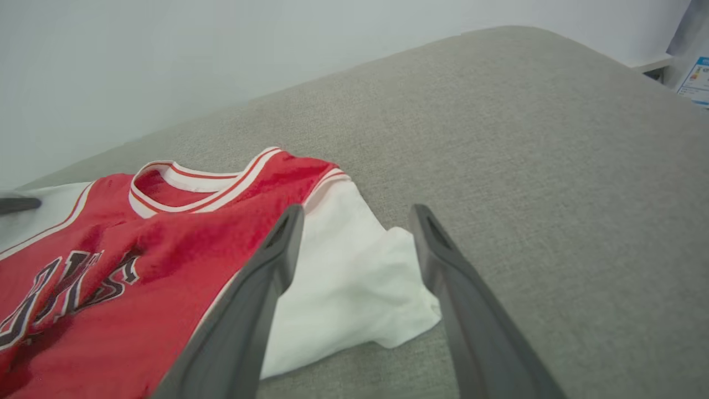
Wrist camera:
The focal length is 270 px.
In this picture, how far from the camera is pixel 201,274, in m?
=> approx. 0.183 metres
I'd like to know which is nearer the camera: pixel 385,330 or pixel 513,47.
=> pixel 385,330
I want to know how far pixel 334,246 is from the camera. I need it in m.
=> approx. 0.174 metres
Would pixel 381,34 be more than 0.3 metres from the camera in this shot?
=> yes
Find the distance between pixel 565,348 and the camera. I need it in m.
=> approx. 0.124 metres
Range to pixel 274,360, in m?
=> approx. 0.139 metres
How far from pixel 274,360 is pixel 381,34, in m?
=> approx. 0.571 metres
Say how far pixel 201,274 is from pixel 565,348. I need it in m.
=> approx. 0.215 metres
